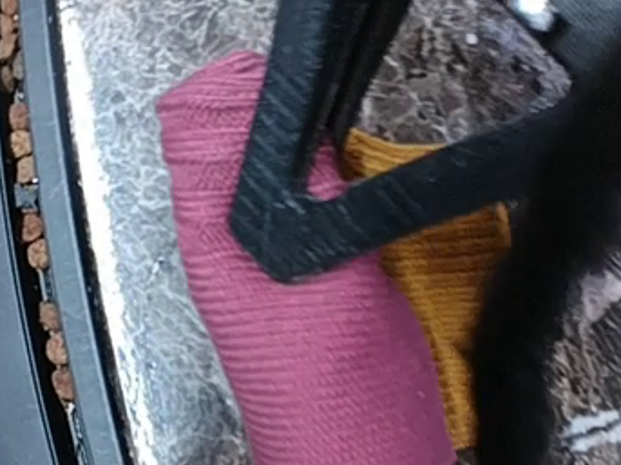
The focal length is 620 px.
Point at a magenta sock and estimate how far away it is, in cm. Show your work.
Pixel: (326, 360)
Opposite edges: (211, 336), (389, 278)
Size in the image = sqrt((389 - 211)^2 + (336 - 278)^2) = 187 px
Physical size ≈ 3.4 cm
Depth = focal length * physical size / size in the image = 620 * 3.4 / 187 = 11.3 cm
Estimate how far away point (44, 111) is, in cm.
14.6
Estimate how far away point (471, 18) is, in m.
0.147
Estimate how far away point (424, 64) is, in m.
0.147
